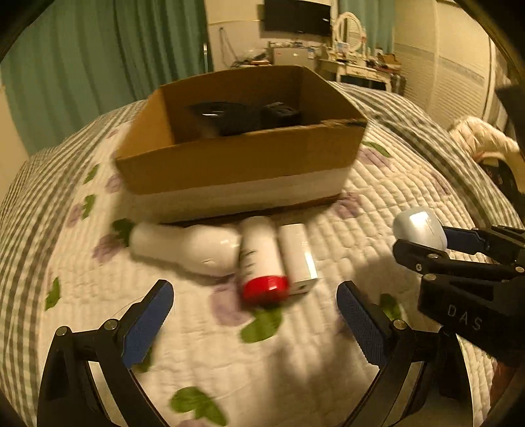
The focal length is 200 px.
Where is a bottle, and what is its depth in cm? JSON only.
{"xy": [263, 279], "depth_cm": 15.3}
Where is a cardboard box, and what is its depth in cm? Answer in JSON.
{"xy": [181, 175], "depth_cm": 14.9}
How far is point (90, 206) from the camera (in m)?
0.217
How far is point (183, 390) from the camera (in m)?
0.109
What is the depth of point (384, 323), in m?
0.065
